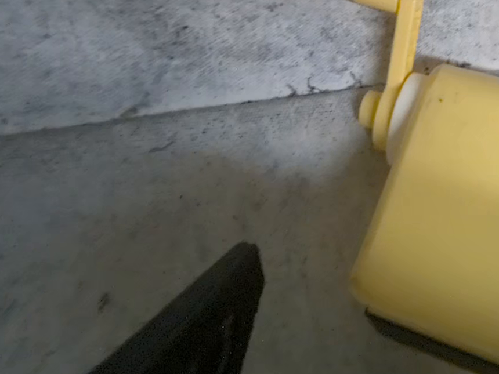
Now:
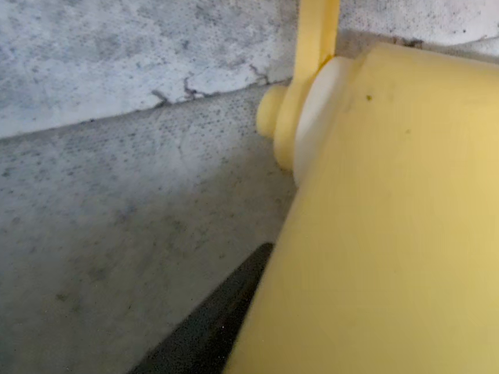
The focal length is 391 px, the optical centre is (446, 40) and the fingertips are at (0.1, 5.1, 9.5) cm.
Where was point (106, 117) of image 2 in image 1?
[258, 100]
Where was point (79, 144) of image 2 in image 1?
[246, 117]
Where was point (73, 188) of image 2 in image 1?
[242, 146]
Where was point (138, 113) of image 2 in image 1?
[279, 99]
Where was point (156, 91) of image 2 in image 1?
[289, 85]
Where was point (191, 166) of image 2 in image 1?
[313, 140]
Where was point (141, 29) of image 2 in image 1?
[286, 40]
